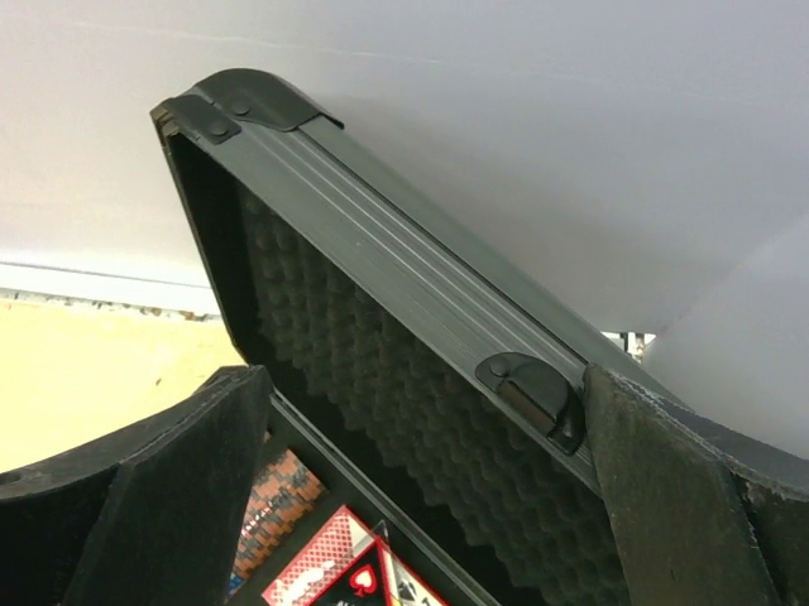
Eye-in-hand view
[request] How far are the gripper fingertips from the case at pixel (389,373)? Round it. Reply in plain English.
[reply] I'd put it at 11 cm.
